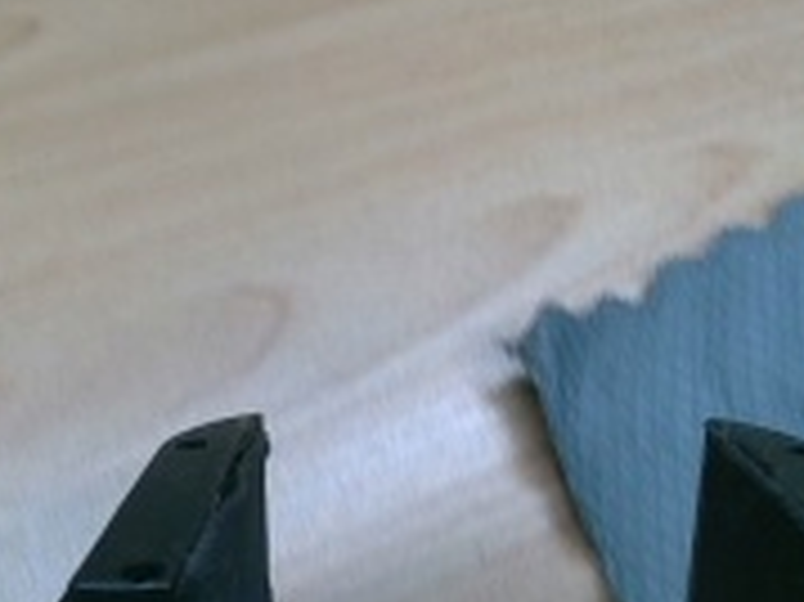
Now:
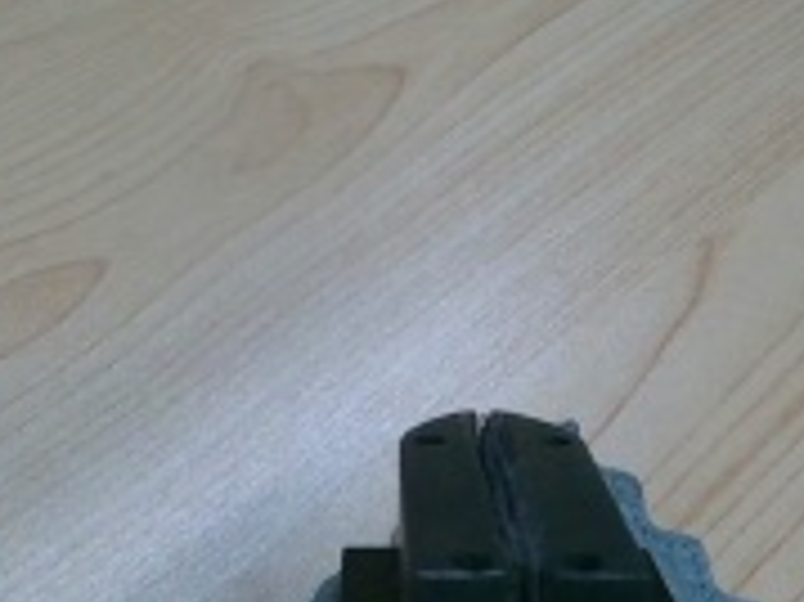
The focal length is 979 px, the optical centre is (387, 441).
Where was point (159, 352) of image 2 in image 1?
out of view
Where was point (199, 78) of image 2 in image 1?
out of view
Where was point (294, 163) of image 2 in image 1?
out of view
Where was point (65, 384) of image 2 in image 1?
out of view
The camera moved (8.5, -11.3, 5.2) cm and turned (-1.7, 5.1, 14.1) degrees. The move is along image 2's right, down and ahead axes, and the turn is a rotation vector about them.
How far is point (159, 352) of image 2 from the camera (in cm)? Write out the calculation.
Match in image 1: out of view, so can't triangulate
Depth by eye: about 15.0 cm
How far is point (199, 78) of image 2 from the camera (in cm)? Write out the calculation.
Match in image 1: out of view, so can't triangulate
Depth by eye: about 17.4 cm
